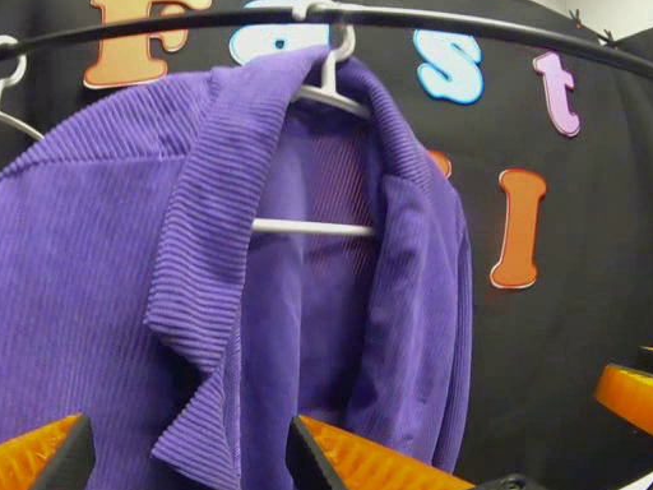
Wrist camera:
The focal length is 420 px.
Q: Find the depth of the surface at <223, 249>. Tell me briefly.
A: Around 167 millimetres.
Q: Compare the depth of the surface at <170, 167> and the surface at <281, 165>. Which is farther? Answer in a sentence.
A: The surface at <281, 165>, it's more distant.
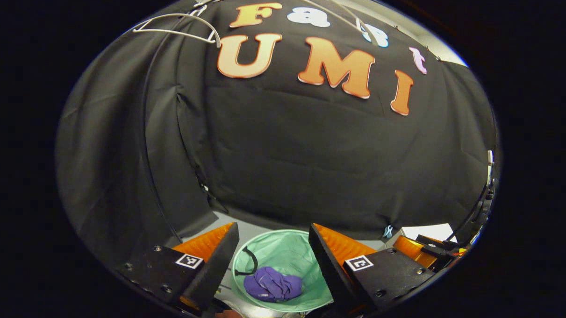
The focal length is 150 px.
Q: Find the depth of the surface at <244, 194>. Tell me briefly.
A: Around 899 millimetres.
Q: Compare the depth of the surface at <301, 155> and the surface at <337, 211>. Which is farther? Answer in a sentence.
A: The surface at <337, 211>, it's more distant.
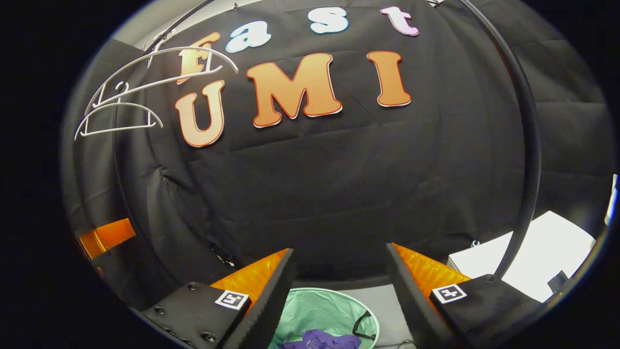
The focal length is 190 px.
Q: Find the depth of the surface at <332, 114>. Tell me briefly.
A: Around 753 millimetres.
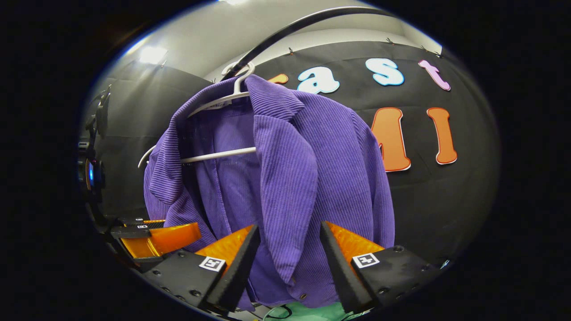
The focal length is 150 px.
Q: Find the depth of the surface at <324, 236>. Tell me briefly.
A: Around 124 millimetres.
